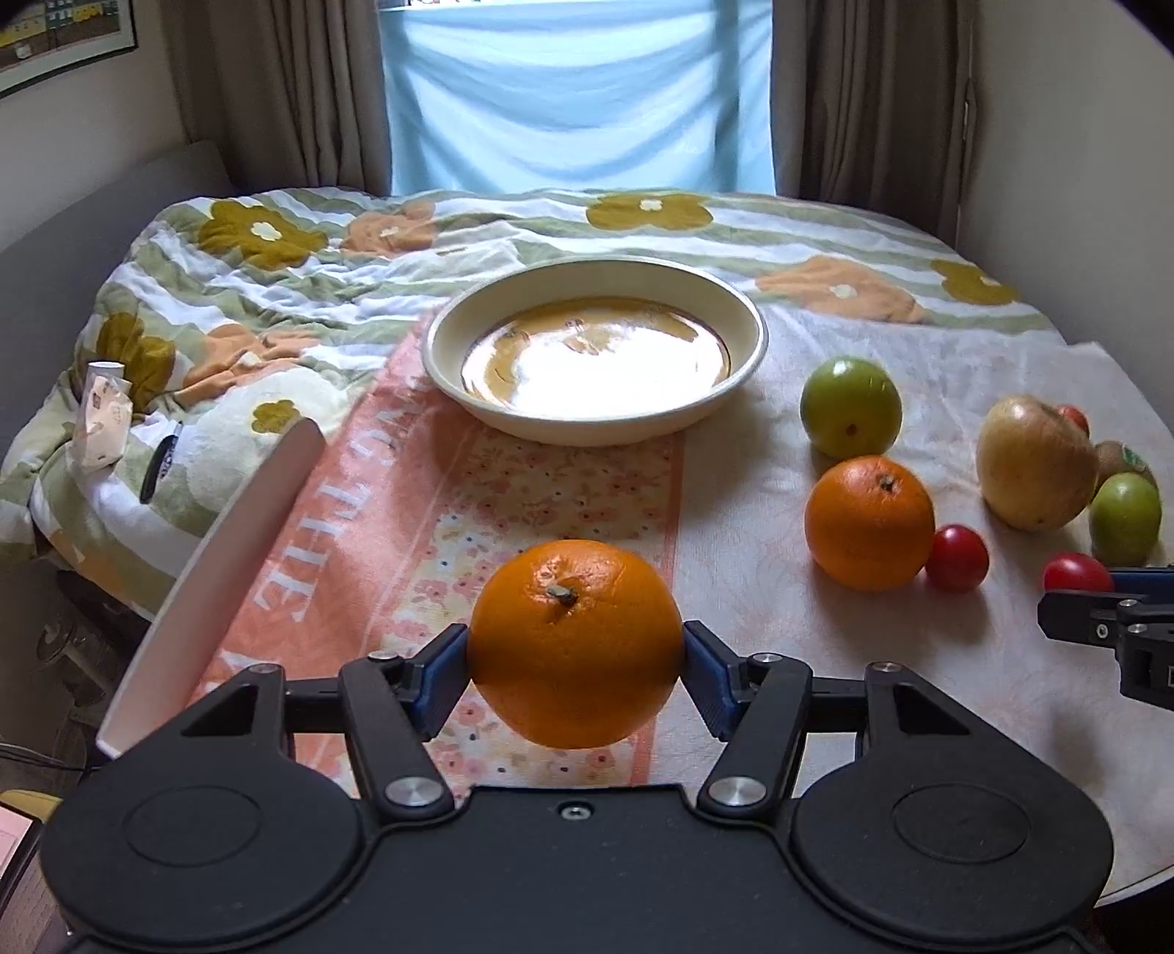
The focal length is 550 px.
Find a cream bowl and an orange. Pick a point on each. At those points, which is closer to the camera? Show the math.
Cream bowl: at (687, 289), depth ≈ 35.1 cm
Orange: at (577, 643), depth ≈ 12.0 cm
Comparison: 12.0 < 35.1
Closer: orange
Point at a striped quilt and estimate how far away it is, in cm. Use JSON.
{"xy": [246, 316], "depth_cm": 84.7}
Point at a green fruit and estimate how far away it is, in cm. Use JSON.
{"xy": [850, 409], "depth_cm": 23.4}
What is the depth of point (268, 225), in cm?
99.0
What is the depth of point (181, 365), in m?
0.72
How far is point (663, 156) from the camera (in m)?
1.33
